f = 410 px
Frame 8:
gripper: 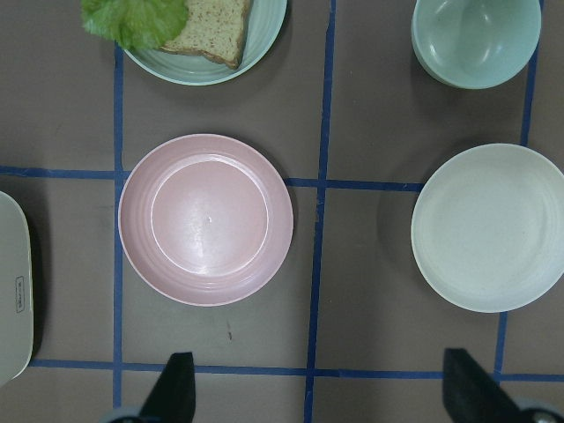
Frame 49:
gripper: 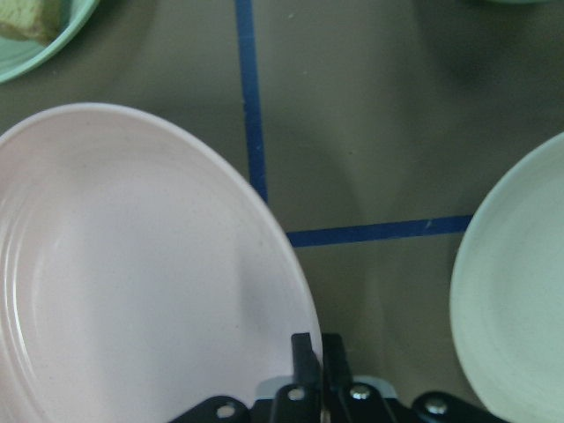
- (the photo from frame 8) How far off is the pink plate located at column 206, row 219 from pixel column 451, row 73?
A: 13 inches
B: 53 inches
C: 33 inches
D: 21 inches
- A
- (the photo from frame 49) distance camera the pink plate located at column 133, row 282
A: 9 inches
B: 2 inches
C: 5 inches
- A
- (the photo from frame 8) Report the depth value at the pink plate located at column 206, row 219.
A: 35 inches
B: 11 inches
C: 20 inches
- C
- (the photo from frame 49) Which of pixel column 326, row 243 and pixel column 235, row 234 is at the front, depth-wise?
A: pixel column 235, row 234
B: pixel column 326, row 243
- A
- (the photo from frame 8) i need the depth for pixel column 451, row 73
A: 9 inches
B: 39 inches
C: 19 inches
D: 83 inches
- C
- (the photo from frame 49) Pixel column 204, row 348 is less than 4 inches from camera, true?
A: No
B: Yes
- A
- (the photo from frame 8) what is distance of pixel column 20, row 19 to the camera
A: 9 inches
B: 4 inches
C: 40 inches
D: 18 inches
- D
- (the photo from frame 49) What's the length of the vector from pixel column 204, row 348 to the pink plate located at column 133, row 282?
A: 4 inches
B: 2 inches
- B
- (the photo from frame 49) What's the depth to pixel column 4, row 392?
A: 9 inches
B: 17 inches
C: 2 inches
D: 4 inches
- A
